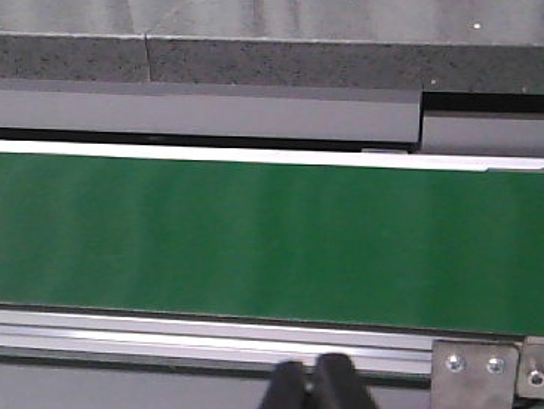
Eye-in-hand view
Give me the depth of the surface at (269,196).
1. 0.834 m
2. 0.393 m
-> 2
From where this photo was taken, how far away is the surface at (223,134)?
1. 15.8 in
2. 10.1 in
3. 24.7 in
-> 3
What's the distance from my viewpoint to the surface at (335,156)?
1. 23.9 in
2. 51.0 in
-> 1
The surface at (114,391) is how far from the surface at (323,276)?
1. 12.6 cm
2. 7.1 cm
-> 1
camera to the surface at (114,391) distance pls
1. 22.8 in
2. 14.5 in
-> 2
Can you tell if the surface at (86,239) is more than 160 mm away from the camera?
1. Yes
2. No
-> 1
